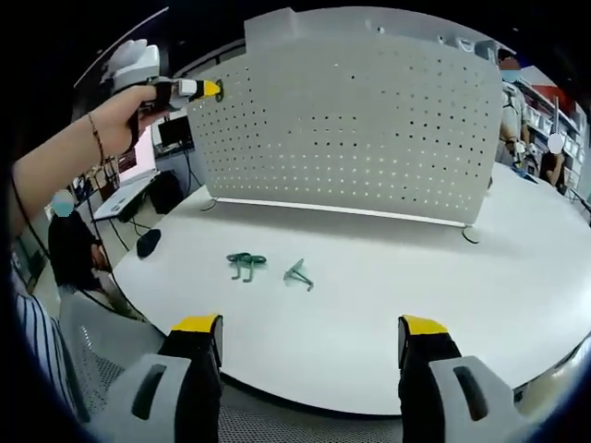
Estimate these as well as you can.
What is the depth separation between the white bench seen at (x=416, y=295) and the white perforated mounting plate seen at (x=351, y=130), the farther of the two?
7.6 centimetres.

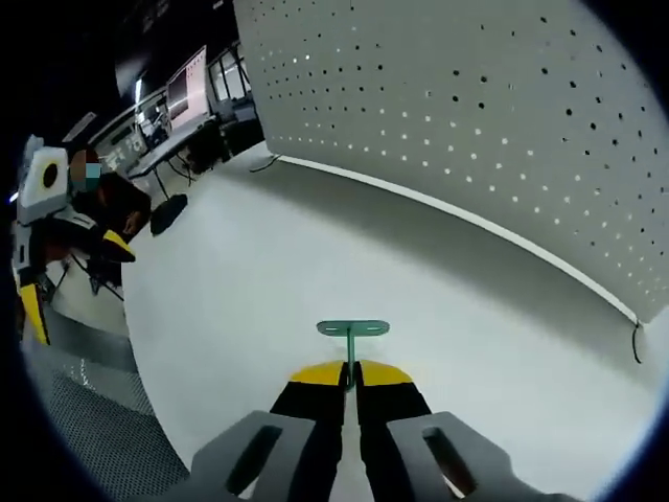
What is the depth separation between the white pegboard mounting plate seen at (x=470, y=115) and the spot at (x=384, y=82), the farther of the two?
2.7 centimetres.

